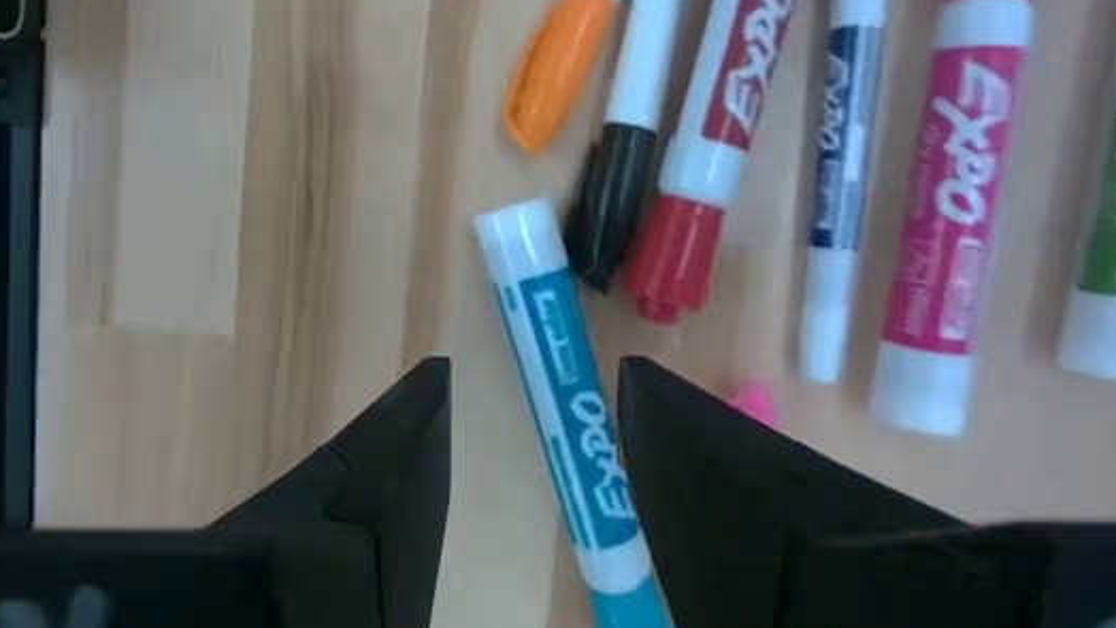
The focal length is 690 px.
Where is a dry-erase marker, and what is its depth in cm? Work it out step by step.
Location: (601, 224)
Endpoints: (612, 86), (663, 100)
Size in pixels = √((663 - 612)² + (100 - 86)²) = 53 px
Physical size ≈ 1.2 cm
Depth = focal length × physical size / size in pixels = 690 × 1.2 / 53 = 15.6 cm
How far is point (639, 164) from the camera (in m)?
0.15
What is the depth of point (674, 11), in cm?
15.3
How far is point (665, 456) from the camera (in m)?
0.09
